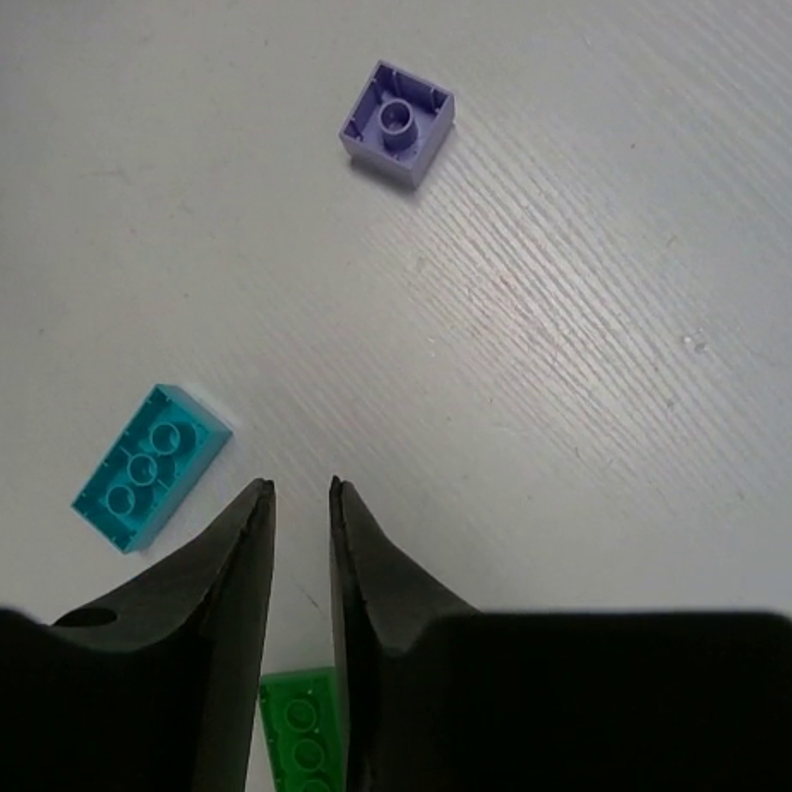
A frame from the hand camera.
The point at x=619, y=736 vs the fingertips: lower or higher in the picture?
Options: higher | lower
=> lower
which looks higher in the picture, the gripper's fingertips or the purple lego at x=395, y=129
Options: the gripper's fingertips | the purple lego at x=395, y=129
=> the purple lego at x=395, y=129
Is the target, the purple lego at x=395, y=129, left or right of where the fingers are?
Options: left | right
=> right
